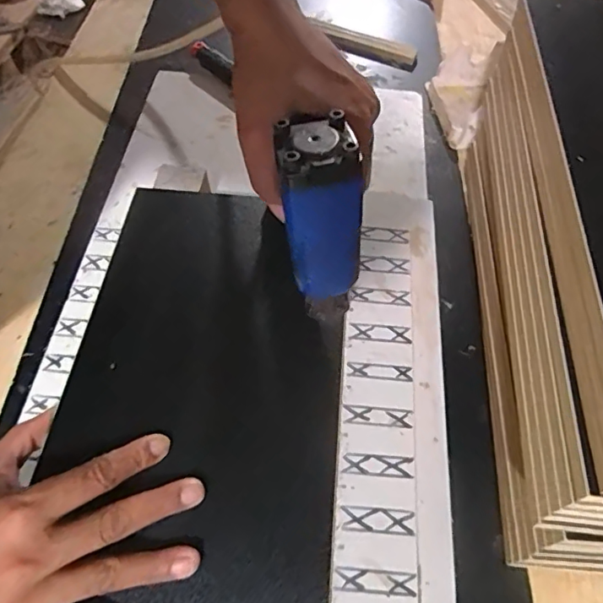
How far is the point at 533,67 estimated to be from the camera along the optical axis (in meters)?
0.350

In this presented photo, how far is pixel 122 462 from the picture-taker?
31.2 cm

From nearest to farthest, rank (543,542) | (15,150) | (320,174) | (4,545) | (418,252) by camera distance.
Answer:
(320,174), (4,545), (543,542), (418,252), (15,150)

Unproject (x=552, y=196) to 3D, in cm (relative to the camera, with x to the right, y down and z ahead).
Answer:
(15.0, -6.3, 29.9)

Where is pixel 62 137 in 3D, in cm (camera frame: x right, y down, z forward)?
(-25.3, -17.5, 55.6)

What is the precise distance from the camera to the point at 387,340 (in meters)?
0.375

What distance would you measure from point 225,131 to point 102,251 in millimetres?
176

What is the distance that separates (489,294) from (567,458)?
7.41 inches

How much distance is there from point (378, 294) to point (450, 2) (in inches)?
21.40

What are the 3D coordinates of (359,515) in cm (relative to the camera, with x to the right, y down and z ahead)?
(3.6, 12.8, 31.6)

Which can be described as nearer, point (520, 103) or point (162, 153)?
point (520, 103)

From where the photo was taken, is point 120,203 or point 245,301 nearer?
point 245,301

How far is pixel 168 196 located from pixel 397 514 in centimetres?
30.6

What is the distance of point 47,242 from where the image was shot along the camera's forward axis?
1.603 ft

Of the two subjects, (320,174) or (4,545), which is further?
(4,545)

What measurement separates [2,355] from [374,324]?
30.2 centimetres

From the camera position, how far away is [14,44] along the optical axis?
5.897 ft

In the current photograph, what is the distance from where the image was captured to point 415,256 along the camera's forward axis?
1.423ft

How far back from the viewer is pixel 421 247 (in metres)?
0.437

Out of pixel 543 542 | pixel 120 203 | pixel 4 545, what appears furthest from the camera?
pixel 120 203

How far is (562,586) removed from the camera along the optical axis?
1.127 ft

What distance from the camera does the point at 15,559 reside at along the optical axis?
0.874 ft

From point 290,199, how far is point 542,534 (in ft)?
0.777
